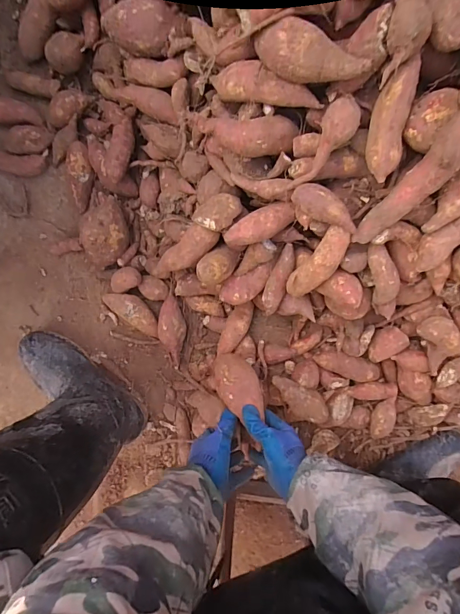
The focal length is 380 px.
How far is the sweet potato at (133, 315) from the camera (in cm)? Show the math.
Opposite edges: (106, 293), (156, 338)
True size ≈ 11.8 cm
Apparent size = sqrt((156 - 106)^2 + (338 - 293)^2) = 67 px
Depth = focal length * true size / apparent size = 380 * 11.8 / 67 = 66.9 cm
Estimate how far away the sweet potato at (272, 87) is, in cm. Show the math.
Opposite edges: (212, 84), (314, 95)
True size ≈ 11.6 cm
Apparent size = sqrt((314 - 212)^2 + (95 - 84)^2) = 103 px
Depth = focal length * true size / apparent size = 380 * 11.6 / 103 = 42.8 cm
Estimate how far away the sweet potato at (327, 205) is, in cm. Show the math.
Opposite edges: (291, 196), (355, 227)
True size ≈ 8.8 cm
Apparent size = sqrt((355 - 291)^2 + (227 - 196)^2) = 71 px
Depth = focal length * true size / apparent size = 380 * 8.8 / 71 = 47.1 cm
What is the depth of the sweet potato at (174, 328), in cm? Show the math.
Opposite edges: (171, 288), (171, 360)
True size ≈ 12.6 cm
Apparent size = 360 - 288 = 72 px
Depth = focal length * true size / apparent size = 380 * 12.6 / 72 = 66.5 cm
